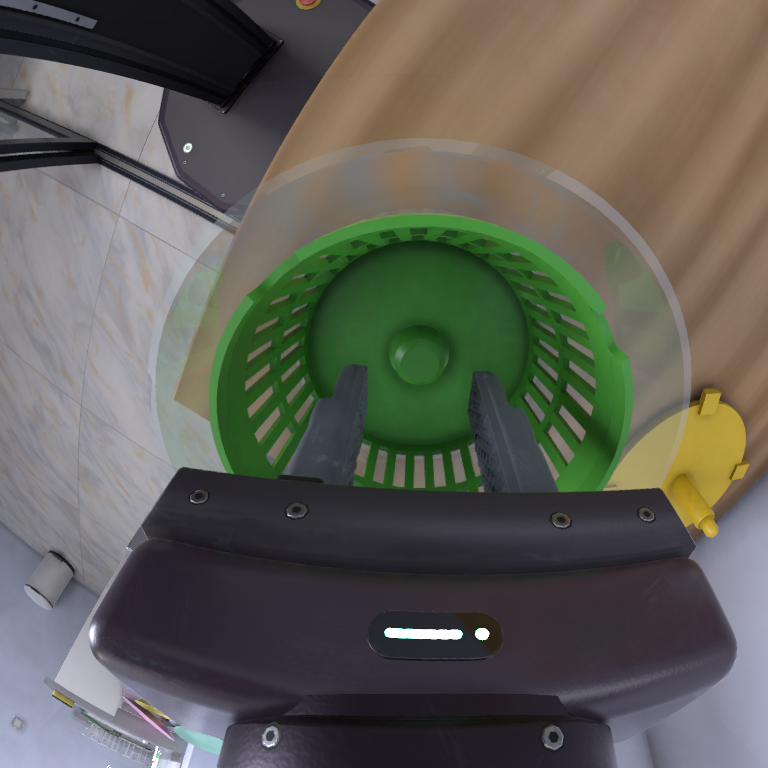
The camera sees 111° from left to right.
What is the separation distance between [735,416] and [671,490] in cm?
7.3

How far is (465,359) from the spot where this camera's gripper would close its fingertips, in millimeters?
44

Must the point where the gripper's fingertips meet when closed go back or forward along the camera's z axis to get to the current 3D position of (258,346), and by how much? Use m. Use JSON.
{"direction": "back", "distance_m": 0.021}

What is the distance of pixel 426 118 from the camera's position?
0.153 meters

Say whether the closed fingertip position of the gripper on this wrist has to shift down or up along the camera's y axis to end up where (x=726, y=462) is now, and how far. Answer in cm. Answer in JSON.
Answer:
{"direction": "down", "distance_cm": 5.8}

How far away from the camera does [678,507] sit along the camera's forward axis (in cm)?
24.1

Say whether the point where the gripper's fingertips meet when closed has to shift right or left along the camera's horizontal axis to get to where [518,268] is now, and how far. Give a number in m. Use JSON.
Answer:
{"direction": "right", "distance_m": 0.036}

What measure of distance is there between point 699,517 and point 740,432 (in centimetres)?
7.7

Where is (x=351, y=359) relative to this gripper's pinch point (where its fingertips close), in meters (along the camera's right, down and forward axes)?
(-0.031, -0.014, 0.036)

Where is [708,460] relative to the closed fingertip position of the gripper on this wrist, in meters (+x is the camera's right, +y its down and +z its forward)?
(0.225, 0.054, 0.055)

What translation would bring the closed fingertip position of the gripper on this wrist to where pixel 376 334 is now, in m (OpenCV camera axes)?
(-0.018, -0.026, 0.029)

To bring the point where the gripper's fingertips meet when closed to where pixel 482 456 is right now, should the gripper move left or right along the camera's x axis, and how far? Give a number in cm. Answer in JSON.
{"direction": "right", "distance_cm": 1.8}

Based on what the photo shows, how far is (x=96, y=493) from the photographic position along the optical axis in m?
1.500

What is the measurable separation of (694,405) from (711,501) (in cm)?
11.6

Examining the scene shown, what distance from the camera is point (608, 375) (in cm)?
12.1

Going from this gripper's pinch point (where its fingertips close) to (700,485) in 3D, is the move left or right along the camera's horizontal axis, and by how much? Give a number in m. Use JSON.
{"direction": "right", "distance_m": 0.230}

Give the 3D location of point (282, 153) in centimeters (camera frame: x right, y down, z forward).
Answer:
(-4.9, -11.1, 16.4)

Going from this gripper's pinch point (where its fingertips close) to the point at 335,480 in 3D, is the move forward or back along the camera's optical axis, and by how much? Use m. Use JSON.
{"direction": "back", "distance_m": 0.066}

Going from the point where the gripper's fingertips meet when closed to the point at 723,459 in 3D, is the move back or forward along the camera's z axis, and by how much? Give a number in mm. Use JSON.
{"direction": "forward", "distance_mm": 55}

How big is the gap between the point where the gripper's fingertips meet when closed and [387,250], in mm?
65
